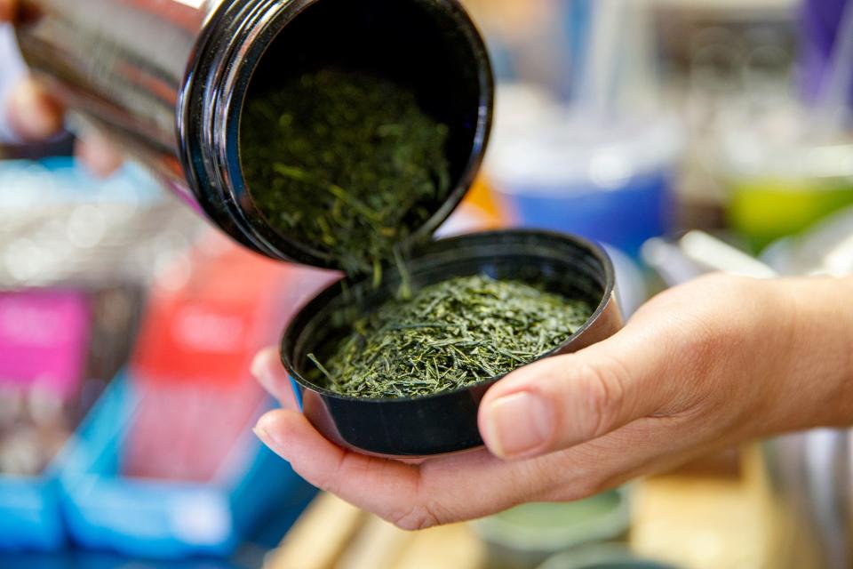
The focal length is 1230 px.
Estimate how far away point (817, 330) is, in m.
0.31
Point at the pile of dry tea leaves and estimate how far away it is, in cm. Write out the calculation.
Location: (450, 338)
Opposite edges: (320, 370), (586, 303)
Size in the image = sqrt((586 - 320)^2 + (370 - 303)^2) = 274 px
Physical size: about 6.8 cm
Depth = focal length * physical size / size in the image = 1230 * 6.8 / 274 = 30.5 cm
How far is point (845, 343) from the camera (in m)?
0.31
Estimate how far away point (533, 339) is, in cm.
29.9
